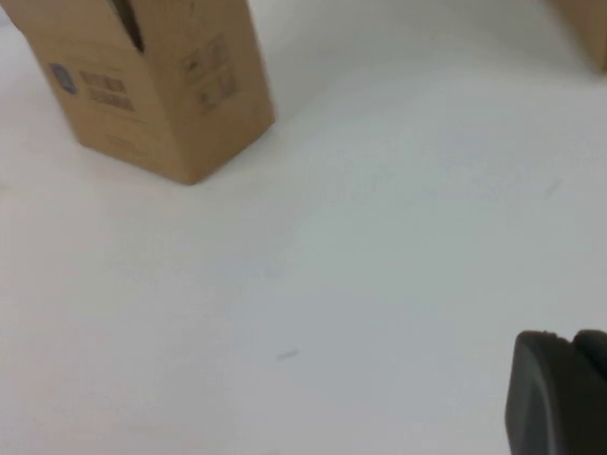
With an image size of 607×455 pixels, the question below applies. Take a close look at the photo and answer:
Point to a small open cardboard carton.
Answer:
(149, 74)

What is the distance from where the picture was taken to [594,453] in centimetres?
7.6

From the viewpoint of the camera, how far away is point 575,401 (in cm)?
8.8

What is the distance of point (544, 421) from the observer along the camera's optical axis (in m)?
0.090

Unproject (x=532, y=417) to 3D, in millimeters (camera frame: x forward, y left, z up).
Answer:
(101, -36, -30)

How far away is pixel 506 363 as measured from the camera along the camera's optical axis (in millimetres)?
276

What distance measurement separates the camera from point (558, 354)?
0.338 feet

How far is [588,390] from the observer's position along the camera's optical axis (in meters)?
0.091

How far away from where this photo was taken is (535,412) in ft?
0.323

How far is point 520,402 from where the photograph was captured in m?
0.109
